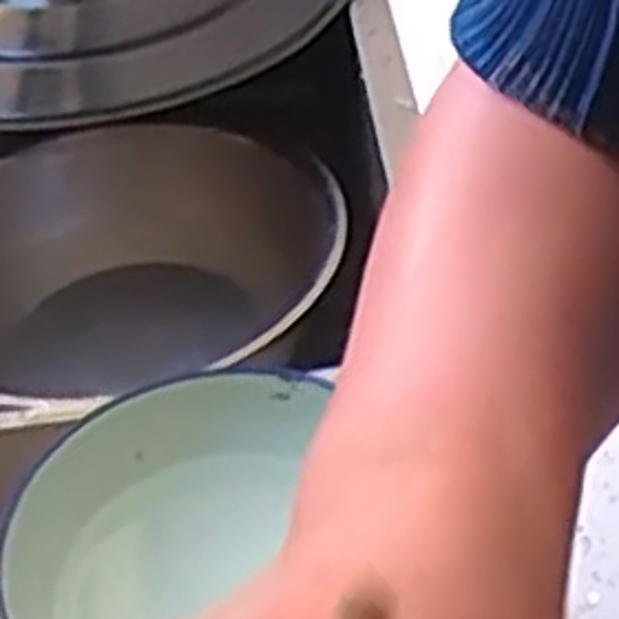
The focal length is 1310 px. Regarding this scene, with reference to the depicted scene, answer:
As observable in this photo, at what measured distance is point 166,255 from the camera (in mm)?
936

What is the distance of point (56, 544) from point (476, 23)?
0.29 metres

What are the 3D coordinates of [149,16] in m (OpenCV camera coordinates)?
(-0.103, -0.188, 0.834)

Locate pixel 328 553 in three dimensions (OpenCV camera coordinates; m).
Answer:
(0.003, 0.042, 0.232)

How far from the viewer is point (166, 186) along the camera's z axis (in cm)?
93.8

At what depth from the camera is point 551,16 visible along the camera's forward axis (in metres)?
0.33

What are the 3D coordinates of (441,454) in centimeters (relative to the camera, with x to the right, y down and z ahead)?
(2.5, 2.7, 25.2)

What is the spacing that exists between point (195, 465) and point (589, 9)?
312 mm

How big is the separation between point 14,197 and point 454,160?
63.7 centimetres

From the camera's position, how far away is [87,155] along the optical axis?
95.0 centimetres

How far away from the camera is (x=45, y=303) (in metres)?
0.92

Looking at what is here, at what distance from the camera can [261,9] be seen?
847 mm

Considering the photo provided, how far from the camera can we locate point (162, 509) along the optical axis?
558mm

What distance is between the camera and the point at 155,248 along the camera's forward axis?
36.94 inches

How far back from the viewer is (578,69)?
322mm

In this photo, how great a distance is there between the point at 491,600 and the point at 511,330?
77 millimetres
